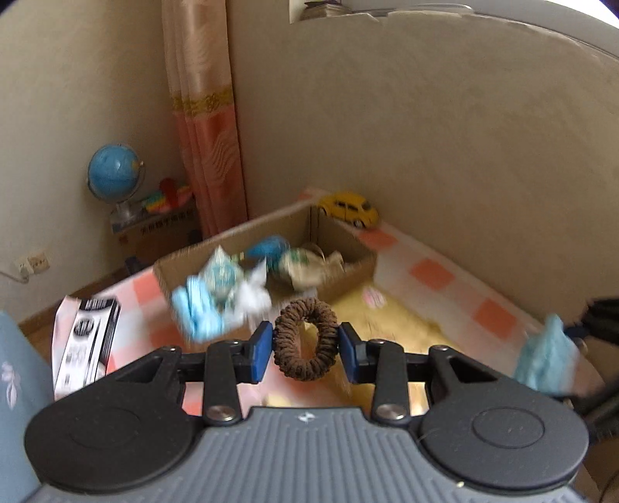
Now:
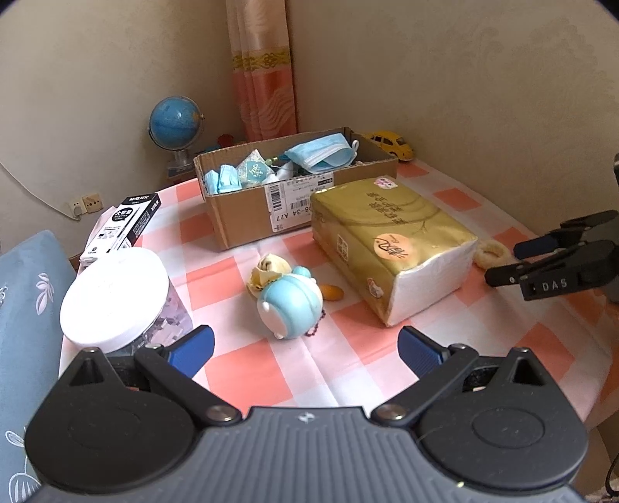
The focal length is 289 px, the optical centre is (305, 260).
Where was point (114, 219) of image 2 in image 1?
[77, 332]
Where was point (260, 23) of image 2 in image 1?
[201, 60]
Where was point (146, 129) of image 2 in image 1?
[85, 180]
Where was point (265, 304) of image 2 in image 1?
hidden
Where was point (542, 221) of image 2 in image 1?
[517, 287]
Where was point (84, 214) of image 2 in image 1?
[32, 275]
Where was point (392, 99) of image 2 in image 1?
[354, 154]
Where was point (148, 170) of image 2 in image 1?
[91, 224]
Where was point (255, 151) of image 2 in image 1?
[219, 248]
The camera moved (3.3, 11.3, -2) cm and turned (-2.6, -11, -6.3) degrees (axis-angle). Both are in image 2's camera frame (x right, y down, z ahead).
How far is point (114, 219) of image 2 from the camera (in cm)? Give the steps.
Same point in image 1: (77, 332)
Lens distortion: too large to triangulate
Depth by eye ≈ 35.3 cm
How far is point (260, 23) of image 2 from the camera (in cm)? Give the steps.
Same point in image 1: (201, 60)
Lens distortion: too large to triangulate
Depth by eye ≈ 62.0 cm
